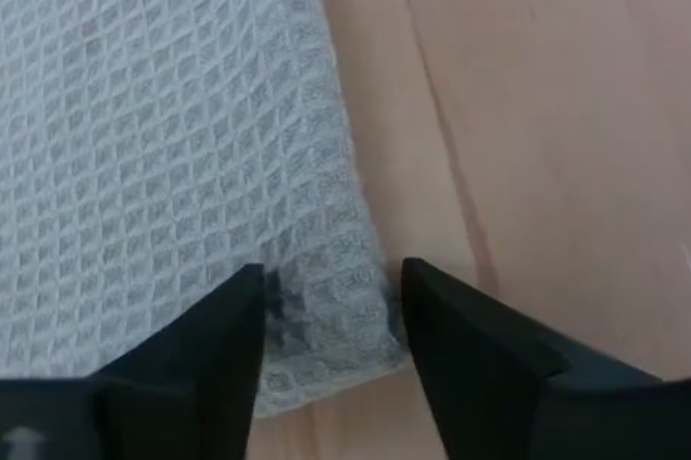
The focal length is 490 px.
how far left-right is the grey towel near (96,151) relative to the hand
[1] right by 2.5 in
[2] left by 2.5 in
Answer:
2
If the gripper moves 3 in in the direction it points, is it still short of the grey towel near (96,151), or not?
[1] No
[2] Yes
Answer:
1
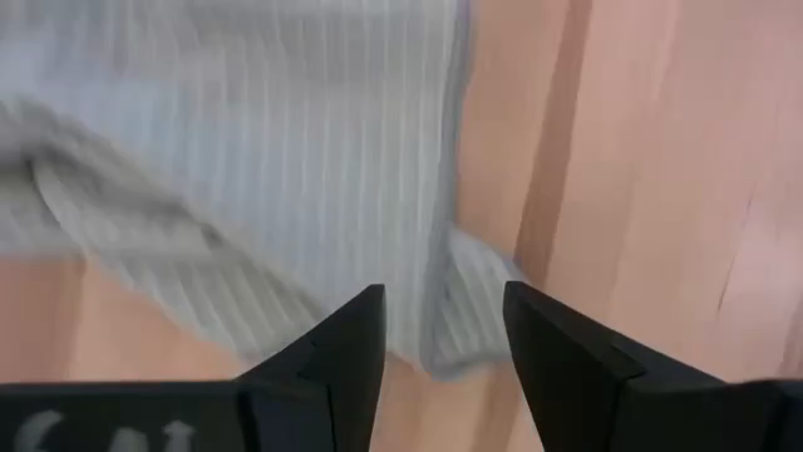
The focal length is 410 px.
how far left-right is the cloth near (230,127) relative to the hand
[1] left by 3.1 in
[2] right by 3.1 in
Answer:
1
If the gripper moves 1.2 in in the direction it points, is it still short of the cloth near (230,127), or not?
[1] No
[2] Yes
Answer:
2
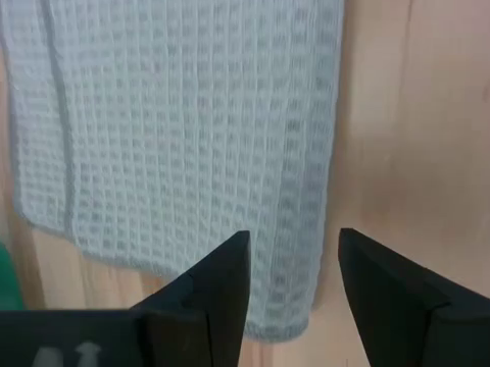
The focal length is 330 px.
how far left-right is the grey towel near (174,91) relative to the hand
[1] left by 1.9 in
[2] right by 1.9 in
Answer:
1
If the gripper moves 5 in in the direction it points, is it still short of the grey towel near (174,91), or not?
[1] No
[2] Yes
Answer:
1
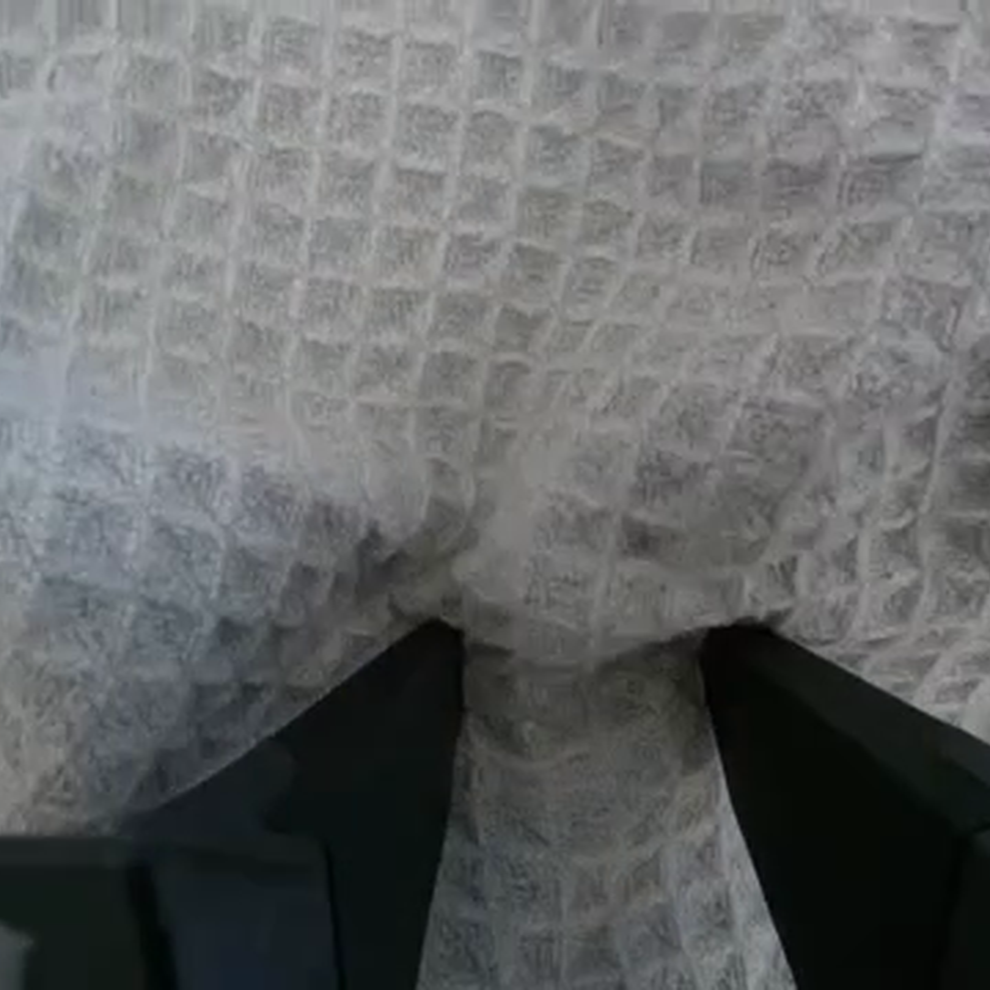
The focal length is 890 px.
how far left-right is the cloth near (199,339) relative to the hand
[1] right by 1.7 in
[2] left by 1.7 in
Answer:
2
